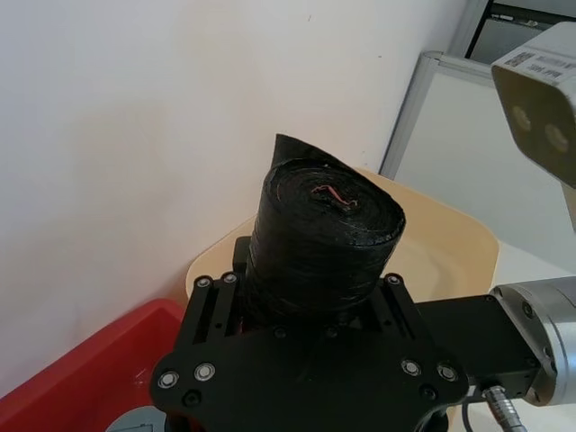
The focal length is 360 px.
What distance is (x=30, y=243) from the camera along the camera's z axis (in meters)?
0.190

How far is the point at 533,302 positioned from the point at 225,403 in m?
0.137

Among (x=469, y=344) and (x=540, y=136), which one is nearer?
(x=540, y=136)

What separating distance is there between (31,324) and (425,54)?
67.3cm

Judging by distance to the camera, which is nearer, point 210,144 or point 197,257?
point 210,144

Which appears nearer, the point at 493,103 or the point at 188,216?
the point at 188,216

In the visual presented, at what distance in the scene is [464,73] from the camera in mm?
591

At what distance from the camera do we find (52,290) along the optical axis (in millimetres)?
216

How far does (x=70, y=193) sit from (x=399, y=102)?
0.591 meters

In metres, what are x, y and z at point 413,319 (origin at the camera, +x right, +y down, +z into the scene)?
(0.048, 0.038, 0.133)

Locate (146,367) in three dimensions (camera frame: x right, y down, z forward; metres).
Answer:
(-0.123, 0.132, 0.308)

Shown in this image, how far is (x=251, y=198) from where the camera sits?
377 millimetres

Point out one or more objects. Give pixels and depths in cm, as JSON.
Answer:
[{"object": "garbage bag", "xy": [320, 235], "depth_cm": 10.7}]

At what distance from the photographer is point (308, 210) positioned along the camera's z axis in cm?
11.3

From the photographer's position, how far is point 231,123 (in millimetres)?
291

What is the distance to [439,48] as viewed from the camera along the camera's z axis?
0.717 m

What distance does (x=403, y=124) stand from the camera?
0.683m

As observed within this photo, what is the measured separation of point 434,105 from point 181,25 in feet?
1.810
